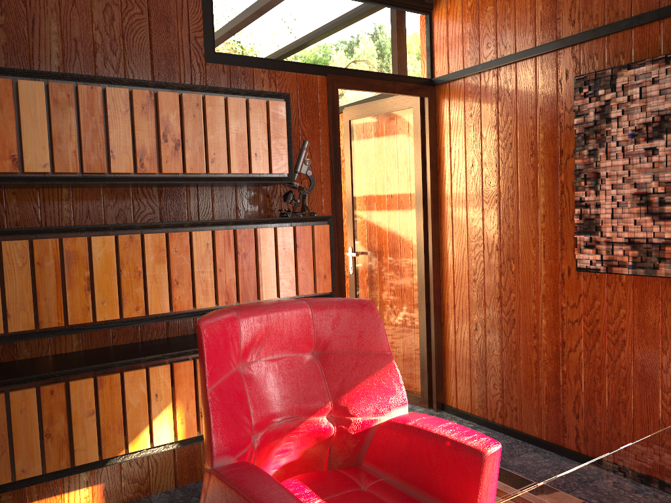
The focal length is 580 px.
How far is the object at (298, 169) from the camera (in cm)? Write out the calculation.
Edges: (304, 140), (307, 216)
Physical span ≈ 35.1 cm
Apparent span = √((307 − 304)² + (216 − 140)²) = 76 px
Depth = focal length × physical span / apparent span = 580 × 35.1 / 76 = 267.9 cm
